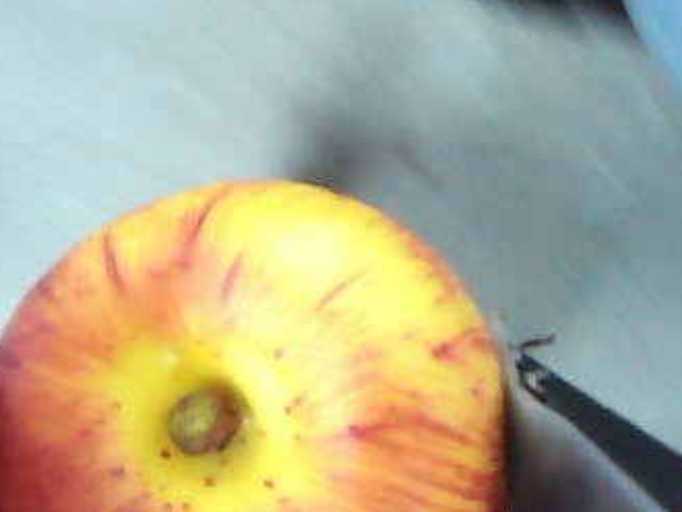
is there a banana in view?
no, there's no banana in view.
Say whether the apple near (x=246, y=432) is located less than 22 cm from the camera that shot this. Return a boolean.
true
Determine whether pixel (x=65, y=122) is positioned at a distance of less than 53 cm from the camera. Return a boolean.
true
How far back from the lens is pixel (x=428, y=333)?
Looks like 11.0 cm.
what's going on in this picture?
a red and yellow fruit that looks like an apple is seen up close over a blurry grey surface, with a dark pointed thing off to the right.
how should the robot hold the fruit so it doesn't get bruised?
gently, around its sides
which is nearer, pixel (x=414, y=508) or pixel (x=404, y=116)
Pixel (x=414, y=508) is closer.
